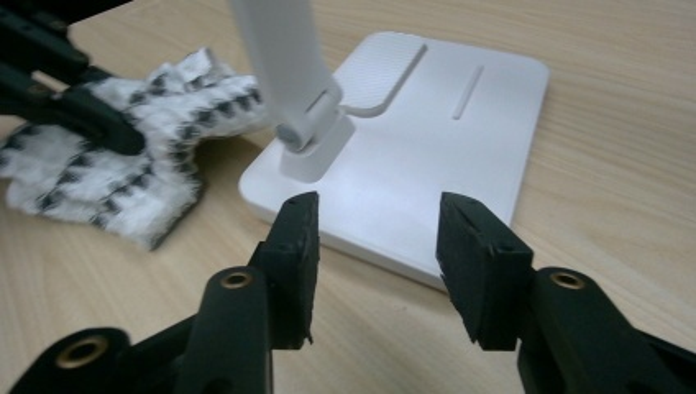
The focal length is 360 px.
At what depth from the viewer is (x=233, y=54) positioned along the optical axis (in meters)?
0.294

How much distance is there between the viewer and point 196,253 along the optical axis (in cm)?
16.7

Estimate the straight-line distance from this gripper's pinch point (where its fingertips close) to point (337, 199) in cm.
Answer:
5.1

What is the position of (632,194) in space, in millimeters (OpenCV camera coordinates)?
(134, -1, 166)

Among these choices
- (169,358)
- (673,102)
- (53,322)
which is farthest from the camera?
(673,102)

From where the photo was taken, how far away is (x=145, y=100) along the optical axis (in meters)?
0.176

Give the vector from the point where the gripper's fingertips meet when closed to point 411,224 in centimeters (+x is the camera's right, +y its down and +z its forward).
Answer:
(1.8, 0.5, 3.6)

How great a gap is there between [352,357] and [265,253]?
0.257 ft

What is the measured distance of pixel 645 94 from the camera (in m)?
0.212

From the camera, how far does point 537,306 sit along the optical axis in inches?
2.54

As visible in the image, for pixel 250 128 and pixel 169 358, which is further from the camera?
pixel 250 128

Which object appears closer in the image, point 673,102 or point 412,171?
point 412,171

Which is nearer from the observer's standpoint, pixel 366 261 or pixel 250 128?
pixel 366 261

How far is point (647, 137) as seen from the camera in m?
0.189

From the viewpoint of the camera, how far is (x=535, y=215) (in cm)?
16.3

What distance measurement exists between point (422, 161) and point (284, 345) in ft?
0.383

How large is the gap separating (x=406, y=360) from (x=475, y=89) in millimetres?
153

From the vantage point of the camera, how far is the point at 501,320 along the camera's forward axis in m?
0.073

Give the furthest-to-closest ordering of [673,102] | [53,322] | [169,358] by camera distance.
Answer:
[673,102]
[53,322]
[169,358]

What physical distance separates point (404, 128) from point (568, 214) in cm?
8.7

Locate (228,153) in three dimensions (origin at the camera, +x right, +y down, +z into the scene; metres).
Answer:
(-0.070, -0.026, 0.212)

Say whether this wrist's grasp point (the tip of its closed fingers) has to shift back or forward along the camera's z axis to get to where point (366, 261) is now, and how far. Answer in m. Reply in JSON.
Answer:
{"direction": "forward", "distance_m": 0.043}

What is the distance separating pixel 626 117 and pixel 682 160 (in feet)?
0.121

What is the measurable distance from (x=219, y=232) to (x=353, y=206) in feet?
0.226

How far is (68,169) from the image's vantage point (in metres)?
0.180

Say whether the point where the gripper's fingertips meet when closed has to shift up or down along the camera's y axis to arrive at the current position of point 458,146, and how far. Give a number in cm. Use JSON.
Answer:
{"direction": "up", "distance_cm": 3.1}

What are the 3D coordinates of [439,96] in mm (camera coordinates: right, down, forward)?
(52, -57, 204)
